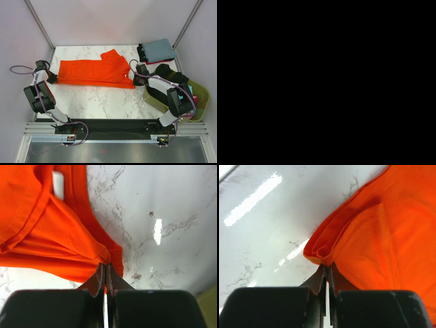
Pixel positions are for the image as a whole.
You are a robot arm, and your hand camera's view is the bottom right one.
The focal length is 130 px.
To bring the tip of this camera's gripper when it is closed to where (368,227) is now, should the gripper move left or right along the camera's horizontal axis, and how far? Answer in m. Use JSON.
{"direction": "right", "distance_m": 0.057}

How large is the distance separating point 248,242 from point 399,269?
24.2 cm

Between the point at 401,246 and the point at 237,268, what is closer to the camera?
the point at 237,268

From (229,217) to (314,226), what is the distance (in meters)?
0.095

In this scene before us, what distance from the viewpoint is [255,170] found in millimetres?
131

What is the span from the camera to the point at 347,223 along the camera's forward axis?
0.170 metres

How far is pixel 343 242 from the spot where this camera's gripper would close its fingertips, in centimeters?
4.4

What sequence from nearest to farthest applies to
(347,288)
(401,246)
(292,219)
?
(347,288), (292,219), (401,246)

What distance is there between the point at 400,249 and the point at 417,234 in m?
0.037

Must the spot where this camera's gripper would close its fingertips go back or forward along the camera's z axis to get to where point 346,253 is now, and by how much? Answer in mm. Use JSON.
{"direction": "forward", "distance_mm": 46}

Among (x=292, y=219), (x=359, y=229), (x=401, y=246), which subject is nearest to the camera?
(x=292, y=219)

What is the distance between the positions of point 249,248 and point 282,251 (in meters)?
0.039

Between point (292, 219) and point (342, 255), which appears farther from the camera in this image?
point (342, 255)

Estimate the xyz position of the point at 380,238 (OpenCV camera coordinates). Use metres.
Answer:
(0.076, -0.013, 0.196)

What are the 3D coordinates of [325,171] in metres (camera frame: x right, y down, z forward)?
(-0.005, -0.084, 0.146)

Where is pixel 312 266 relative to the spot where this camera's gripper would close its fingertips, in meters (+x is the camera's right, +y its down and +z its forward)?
(-0.023, 0.010, 0.053)

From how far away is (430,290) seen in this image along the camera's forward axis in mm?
279

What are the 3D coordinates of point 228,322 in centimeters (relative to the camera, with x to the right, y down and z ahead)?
(-2.2, 1.7, 2.9)

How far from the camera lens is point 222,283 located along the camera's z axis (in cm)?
18.0

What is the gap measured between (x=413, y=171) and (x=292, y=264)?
203 mm

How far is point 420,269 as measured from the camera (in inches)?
9.79

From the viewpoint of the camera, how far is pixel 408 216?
19.4 centimetres

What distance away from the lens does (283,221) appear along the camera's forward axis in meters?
0.161

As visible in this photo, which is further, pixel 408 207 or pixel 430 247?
pixel 430 247

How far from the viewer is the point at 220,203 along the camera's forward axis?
0.449 ft

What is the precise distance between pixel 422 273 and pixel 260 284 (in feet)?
0.948

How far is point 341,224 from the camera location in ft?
0.559
